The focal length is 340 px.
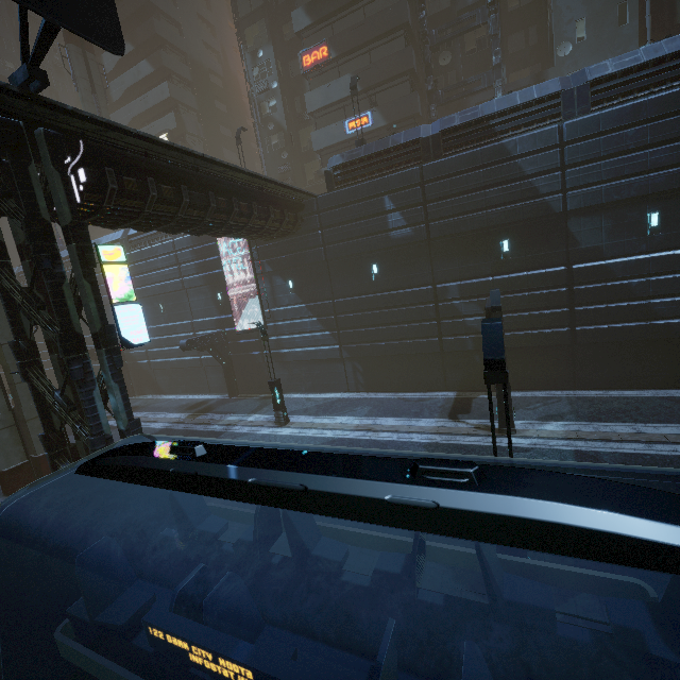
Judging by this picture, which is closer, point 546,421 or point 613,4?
point 546,421

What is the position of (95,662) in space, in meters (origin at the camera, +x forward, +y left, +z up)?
(3.28, 2.36, -3.11)

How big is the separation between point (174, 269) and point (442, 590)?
83.4 ft

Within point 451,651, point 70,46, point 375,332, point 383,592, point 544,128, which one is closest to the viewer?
point 451,651

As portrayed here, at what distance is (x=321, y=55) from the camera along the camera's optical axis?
27.0 metres

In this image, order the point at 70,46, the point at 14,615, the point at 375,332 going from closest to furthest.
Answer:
the point at 14,615, the point at 375,332, the point at 70,46

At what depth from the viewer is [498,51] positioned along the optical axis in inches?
906

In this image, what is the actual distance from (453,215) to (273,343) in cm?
1346

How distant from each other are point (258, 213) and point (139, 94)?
1477 inches

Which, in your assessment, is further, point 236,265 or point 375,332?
point 236,265

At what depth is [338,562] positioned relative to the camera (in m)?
3.93

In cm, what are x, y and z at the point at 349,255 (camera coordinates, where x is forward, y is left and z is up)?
(1950, -52, 484)

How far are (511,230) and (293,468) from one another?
16.8 m

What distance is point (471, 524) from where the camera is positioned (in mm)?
2268

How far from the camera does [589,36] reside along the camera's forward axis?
22.6 meters

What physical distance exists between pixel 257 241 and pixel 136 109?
3123 centimetres

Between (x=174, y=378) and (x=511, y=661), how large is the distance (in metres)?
29.4

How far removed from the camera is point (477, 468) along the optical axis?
2451 mm

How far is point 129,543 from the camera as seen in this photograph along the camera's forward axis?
213 inches

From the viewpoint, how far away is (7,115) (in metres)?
8.31

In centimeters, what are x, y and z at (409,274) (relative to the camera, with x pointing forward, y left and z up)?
(1850, -379, 356)

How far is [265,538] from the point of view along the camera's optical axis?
4.29m

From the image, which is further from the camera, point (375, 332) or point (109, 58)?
point (109, 58)
